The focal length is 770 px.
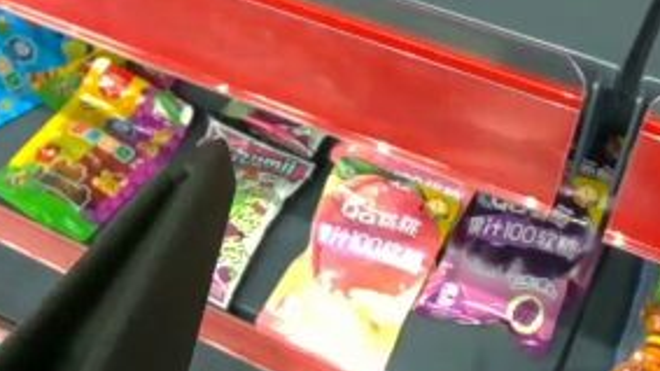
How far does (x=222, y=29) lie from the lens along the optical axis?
0.812 ft

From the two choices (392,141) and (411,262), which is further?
(411,262)

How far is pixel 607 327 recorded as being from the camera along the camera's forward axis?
1.880 ft

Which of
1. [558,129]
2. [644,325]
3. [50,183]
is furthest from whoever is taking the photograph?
[50,183]

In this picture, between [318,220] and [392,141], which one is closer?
[392,141]

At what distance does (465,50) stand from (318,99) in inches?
2.10

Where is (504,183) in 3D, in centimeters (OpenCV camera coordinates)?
(5.0, -0.1, 21.5)

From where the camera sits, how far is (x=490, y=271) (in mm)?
600

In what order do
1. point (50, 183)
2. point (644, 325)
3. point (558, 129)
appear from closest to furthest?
1. point (558, 129)
2. point (644, 325)
3. point (50, 183)

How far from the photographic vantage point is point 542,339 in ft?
1.861

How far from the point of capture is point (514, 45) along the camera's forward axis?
20.3 centimetres

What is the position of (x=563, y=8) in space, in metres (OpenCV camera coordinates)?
(0.065, -0.050, 0.206)

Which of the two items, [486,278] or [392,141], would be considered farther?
[486,278]

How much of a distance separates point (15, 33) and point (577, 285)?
613 millimetres

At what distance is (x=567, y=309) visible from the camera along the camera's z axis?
1.904ft

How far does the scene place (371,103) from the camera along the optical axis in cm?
23.0

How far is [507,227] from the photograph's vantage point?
61.4 cm

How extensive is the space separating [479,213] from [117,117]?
35.7 centimetres

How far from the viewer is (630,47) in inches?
7.65

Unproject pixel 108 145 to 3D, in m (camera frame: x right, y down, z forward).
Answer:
(-0.201, -0.036, 0.731)

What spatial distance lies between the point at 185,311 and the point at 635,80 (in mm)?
145

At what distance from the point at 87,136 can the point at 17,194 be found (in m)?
0.079

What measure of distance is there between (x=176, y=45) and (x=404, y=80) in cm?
8.6
